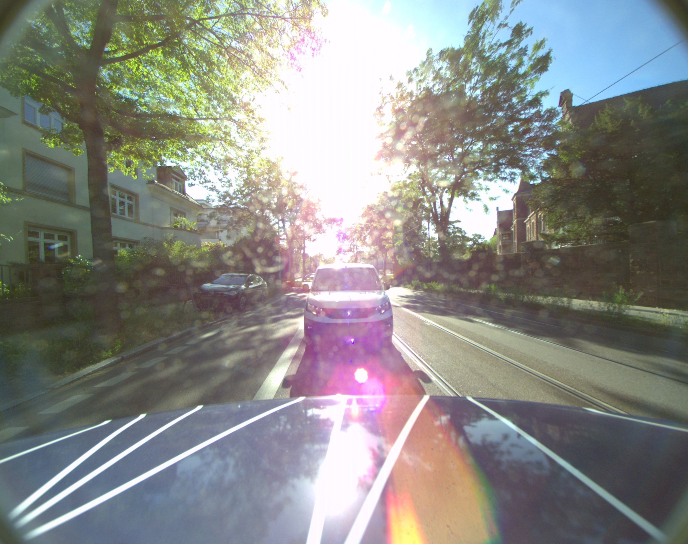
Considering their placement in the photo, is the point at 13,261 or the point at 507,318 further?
the point at 13,261

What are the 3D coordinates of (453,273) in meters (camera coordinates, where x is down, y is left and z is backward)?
(-0.11, -9.47, -21.10)

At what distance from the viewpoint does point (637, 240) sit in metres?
8.14

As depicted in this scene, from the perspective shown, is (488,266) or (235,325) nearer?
(235,325)

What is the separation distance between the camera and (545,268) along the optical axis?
39.0 ft

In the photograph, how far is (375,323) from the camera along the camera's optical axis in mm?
4362

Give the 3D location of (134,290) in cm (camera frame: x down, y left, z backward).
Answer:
(64, 858, -982)

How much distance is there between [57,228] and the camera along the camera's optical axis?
1161cm

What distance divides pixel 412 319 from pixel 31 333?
36.1 ft

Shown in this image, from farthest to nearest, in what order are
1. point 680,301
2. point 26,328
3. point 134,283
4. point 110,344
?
point 134,283 > point 680,301 > point 26,328 > point 110,344

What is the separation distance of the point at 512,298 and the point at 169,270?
51.9 feet

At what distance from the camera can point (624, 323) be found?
20.7 ft

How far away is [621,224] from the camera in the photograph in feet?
45.2

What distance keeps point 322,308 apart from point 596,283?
1152cm

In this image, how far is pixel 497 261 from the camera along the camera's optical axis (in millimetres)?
15374

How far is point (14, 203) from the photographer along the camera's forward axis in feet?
33.2

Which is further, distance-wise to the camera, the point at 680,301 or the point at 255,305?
the point at 255,305

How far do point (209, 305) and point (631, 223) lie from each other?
20126 millimetres

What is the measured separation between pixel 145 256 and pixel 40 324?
4.50m

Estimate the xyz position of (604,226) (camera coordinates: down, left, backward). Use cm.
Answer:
(-295, -1574, -1469)

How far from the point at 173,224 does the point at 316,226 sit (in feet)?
72.2

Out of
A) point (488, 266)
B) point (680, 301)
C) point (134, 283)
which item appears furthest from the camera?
point (488, 266)

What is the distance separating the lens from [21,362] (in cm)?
397
